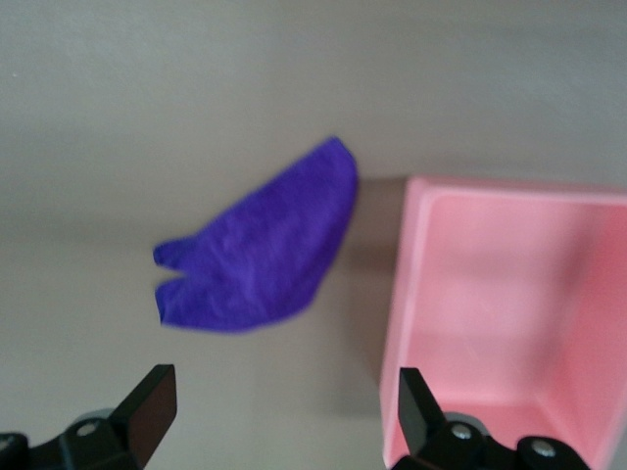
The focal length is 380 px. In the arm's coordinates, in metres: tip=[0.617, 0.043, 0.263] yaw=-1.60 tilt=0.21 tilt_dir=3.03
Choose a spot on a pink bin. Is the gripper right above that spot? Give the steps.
Pink bin: pixel (507, 315)
Going straight down, the gripper lands at: (307, 213)
Error right in the image: about 0.243 m
Error up in the image: about -0.134 m
Image right, in the arm's axes = (cos(yaw), sin(yaw)) = (cos(-1.60), sin(-1.60)) = (-0.029, -1.000)
Image up, in the arm's axes = (-sin(yaw), cos(yaw)) = (1.000, -0.029)
Move = error right * image right + error up * image up = 0.243 * (-0.029, -1.000) + (-0.134) * (1.000, -0.029) = (-0.141, -0.239) m
Goal = tip + move = (0.617, 0.043) + (-0.141, -0.239) = (0.476, -0.196) m
Distance to move = sqrt((-0.141)^2 + (-0.239)^2) = 0.277 m
Lined up (within 0.02 m)? 0.277 >= 0.02, so no
